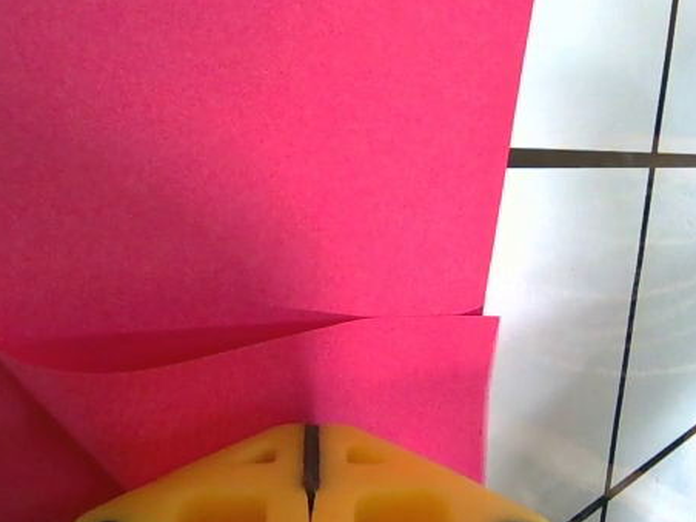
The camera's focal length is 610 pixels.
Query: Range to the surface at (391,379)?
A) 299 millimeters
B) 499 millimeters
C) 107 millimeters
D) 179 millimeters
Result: C
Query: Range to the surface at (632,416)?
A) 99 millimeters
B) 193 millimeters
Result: B
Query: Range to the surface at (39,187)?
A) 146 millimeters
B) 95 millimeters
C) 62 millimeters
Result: C
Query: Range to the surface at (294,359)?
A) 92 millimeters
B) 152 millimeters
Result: A
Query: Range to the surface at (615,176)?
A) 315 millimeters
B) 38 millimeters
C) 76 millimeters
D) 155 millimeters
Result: D
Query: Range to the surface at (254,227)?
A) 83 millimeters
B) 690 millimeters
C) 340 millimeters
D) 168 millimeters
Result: A
